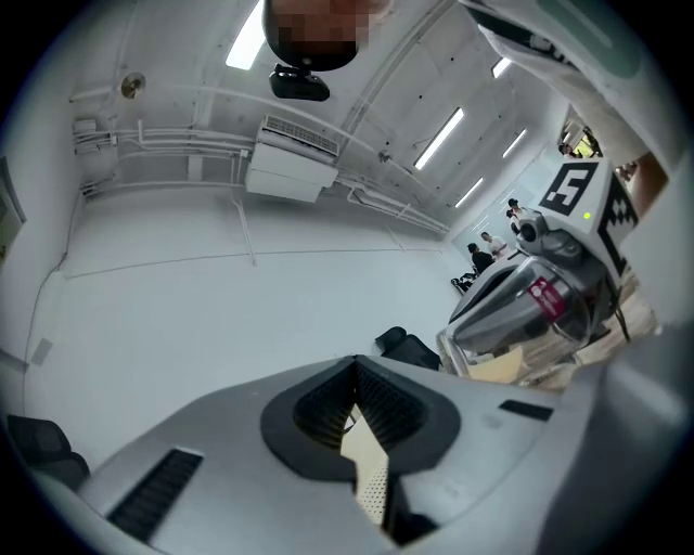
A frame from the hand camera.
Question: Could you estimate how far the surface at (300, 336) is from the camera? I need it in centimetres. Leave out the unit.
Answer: 111

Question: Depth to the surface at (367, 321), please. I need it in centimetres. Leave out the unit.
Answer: 150

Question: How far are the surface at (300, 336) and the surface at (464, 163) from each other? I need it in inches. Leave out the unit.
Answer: 228

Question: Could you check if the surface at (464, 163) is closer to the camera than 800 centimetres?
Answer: yep

